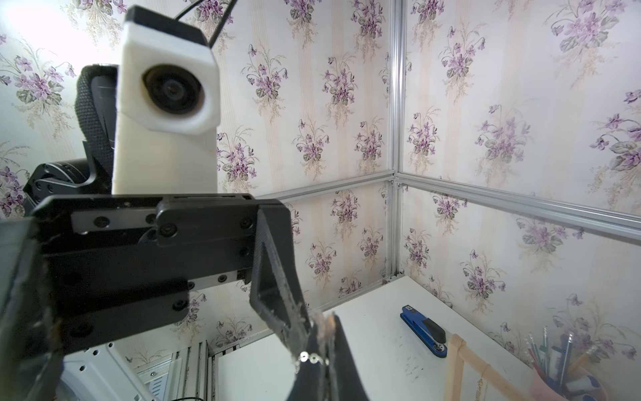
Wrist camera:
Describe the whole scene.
A black and white robot gripper reaches over a white tabletop in a corner enclosed by purple floral wallpaper and metal rails. A blue stapler lies on the table, with a light wooden frame beside it. A container of pens and other stationery stands at the lower right.

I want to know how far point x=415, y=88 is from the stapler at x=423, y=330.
68.0 centimetres

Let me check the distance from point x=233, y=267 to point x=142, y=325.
5.4 centimetres

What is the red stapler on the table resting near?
The stapler is blue, not red; it's near a wooden frame.

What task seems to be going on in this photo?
A robot gripper working at a tabletop; the exact task is unclear.

